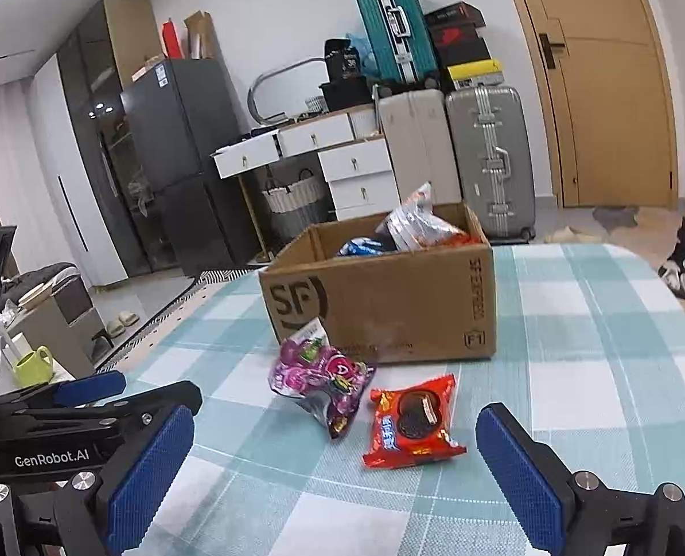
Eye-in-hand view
**Question:** Which is nearer to us in this shot, the brown cardboard box near <393, 303> or the dark fridge near <181, 165>?
**Answer:** brown cardboard box

**Question:** Please report the distance between the lens and the red cookie packet near <413, 423>. Use mm. Number only.
**Answer:** 205

**Question:** The table near <606, 372> is how far from the dark fridge near <181, 165>, in mm? Number only.
**Answer:** 2336

**Question:** the spot at pixel <106, 124> further from lens than the purple snack bag near <322, 380>
Return a boolean.
**Answer:** True

